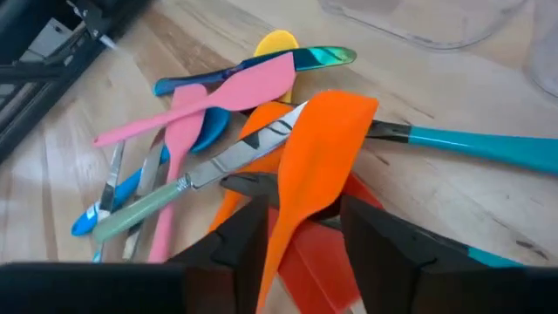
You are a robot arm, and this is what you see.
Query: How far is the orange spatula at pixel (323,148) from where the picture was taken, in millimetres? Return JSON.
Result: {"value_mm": 143}
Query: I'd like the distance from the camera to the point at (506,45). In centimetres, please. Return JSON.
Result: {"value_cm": 15.9}
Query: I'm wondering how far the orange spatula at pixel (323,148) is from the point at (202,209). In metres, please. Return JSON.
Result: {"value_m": 0.116}
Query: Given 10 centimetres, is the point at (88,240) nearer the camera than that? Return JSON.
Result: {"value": false}
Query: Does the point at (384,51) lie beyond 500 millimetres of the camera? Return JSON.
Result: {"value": false}
